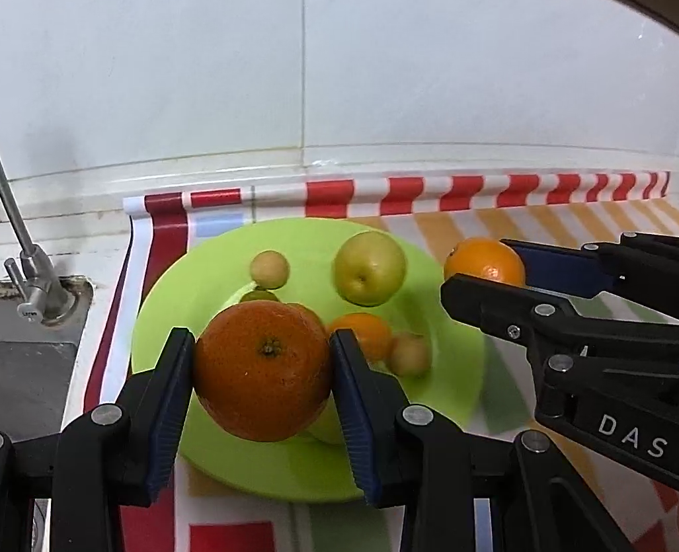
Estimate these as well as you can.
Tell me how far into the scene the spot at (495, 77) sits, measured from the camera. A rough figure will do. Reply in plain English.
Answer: Estimated at 33 centimeters.
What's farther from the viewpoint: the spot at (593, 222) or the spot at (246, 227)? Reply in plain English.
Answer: That would be the spot at (593, 222).
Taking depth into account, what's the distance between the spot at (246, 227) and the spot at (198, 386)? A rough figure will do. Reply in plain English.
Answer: About 22 centimeters.
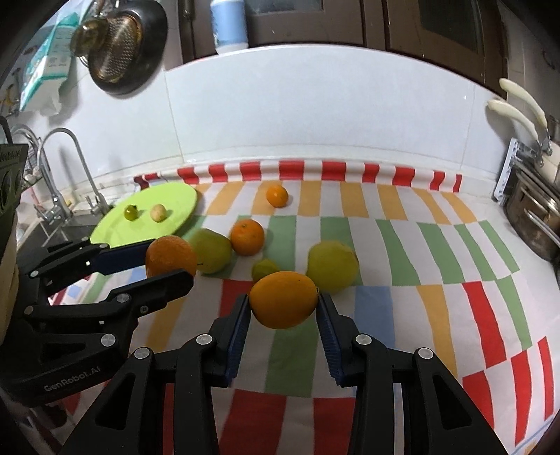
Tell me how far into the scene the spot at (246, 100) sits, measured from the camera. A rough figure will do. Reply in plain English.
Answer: Estimated at 31 centimeters.
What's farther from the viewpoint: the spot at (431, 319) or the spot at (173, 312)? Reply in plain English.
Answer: That would be the spot at (173, 312).
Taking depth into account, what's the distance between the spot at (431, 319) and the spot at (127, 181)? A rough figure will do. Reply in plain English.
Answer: About 64 centimeters.
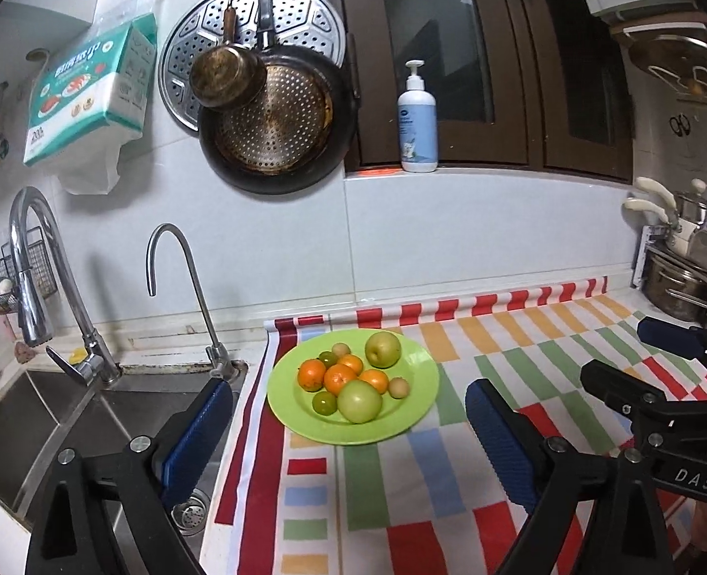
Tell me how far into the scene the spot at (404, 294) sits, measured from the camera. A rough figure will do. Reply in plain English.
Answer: Estimated at 52 centimeters.
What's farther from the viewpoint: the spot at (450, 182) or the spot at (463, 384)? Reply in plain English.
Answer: That would be the spot at (450, 182).
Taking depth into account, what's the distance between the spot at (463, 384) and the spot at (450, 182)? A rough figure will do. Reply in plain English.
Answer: About 30 centimeters.
